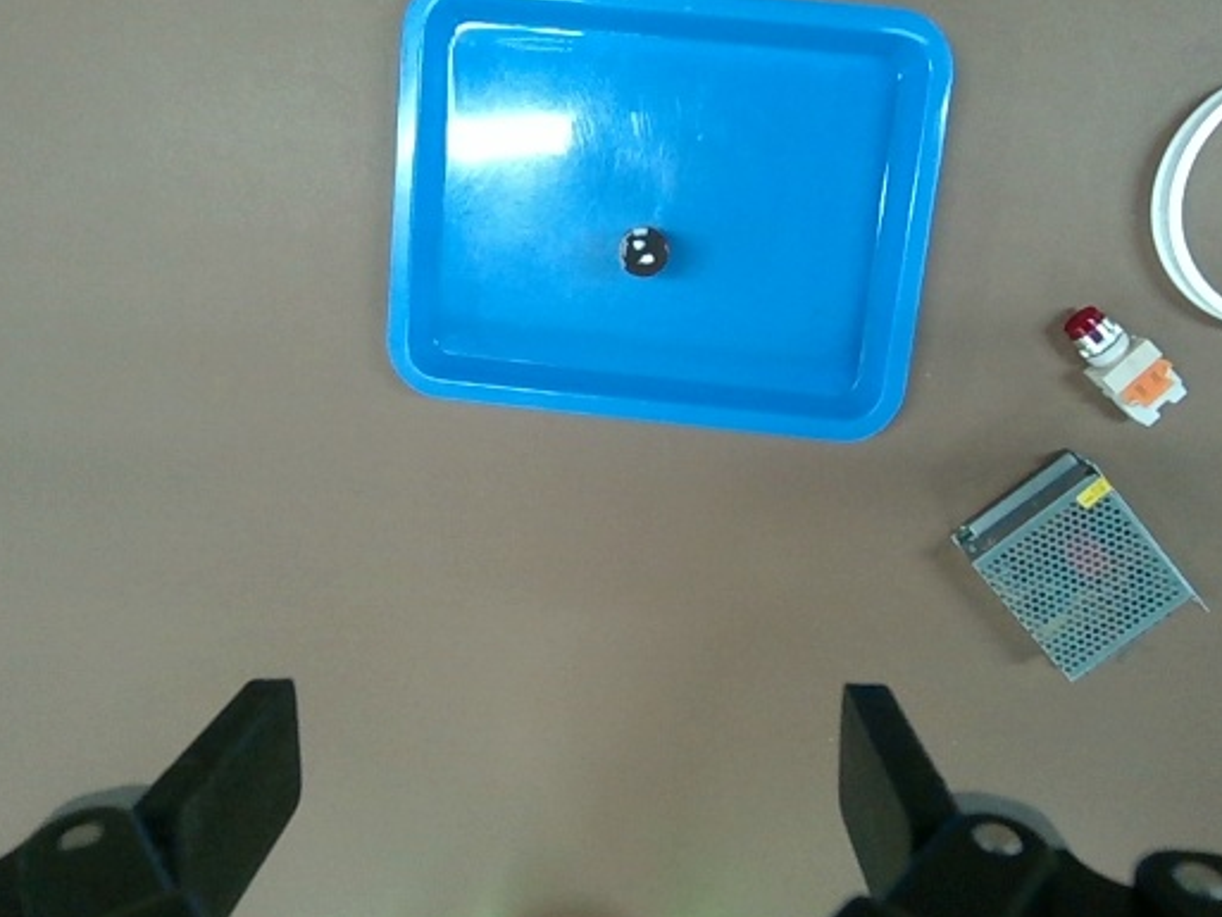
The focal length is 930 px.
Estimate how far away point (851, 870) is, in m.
0.686
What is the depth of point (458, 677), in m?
0.673
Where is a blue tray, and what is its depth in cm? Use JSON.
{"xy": [758, 127], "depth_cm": 58.8}
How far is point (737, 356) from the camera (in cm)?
61.6
